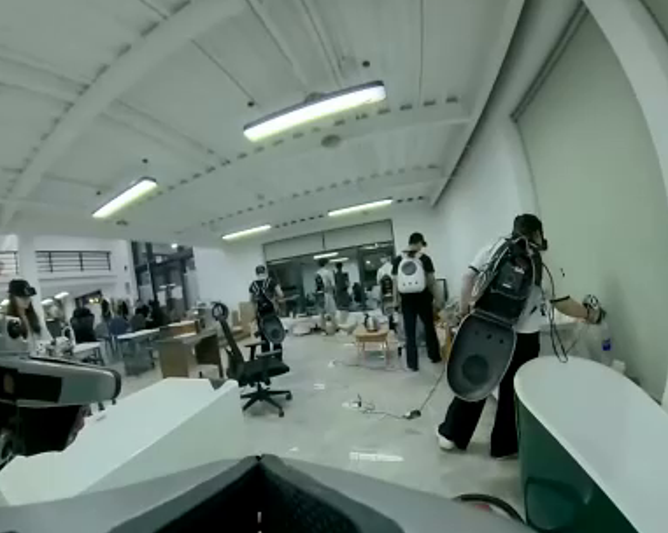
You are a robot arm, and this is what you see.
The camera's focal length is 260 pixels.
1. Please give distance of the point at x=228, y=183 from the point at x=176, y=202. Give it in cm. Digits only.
101
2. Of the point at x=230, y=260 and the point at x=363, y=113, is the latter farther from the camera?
no
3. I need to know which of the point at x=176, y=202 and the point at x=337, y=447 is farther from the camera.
point at x=176, y=202
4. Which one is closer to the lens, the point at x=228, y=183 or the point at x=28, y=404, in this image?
point at x=28, y=404
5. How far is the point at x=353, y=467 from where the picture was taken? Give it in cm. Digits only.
140
